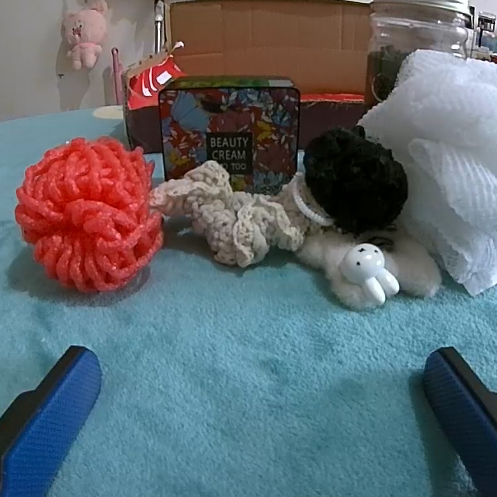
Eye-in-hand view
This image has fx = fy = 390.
**Could the gripper sweep through the whole right half of the photo and hit the black fluffy pom?**
yes

**Is the black fluffy pom lost if only the left half of the frame is kept?**
yes

